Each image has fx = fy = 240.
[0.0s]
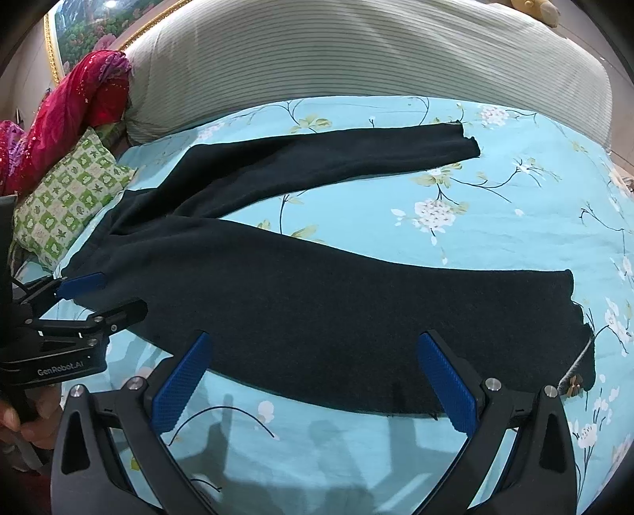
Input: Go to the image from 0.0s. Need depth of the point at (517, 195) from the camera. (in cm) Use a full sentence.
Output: From the lens, the point at (517, 195) is about 20 centimetres away.
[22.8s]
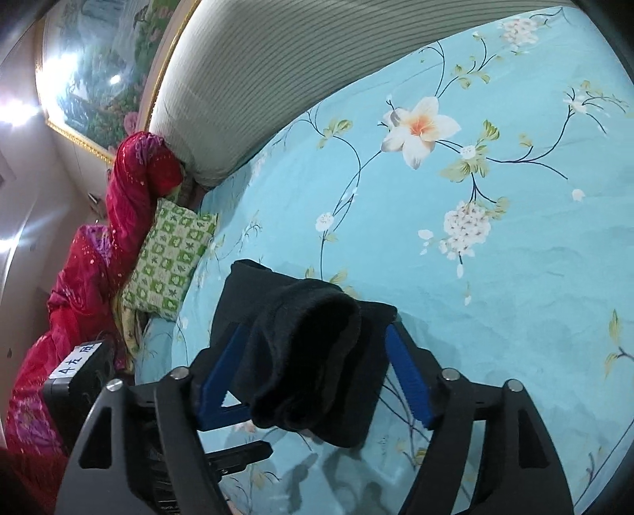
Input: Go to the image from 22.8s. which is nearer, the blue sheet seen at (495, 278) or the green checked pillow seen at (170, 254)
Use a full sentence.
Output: Out of the blue sheet seen at (495, 278) and the green checked pillow seen at (170, 254), closest to the camera is the blue sheet.
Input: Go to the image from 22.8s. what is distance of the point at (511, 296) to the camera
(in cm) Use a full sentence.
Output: The distance from the camera to the point at (511, 296) is 13 centimetres.
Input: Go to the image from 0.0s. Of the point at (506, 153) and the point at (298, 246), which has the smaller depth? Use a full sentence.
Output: Comparing the point at (506, 153) with the point at (298, 246), the nearer to the camera is the point at (298, 246).
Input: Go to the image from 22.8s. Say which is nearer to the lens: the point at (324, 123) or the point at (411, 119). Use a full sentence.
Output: The point at (324, 123) and the point at (411, 119) differ in depth, and the closer of them is the point at (411, 119).
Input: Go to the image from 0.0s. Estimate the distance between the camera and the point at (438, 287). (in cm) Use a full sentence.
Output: The camera is separated from the point at (438, 287) by 15 centimetres.
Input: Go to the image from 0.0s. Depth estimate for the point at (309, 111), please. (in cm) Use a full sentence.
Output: From where the picture was taken, the point at (309, 111) is about 37 centimetres away.
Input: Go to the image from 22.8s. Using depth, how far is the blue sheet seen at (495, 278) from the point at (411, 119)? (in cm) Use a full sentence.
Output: The blue sheet seen at (495, 278) and the point at (411, 119) sit about 22 centimetres from each other.
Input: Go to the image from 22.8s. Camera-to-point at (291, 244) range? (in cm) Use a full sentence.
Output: From the lens, the point at (291, 244) is about 34 centimetres away.
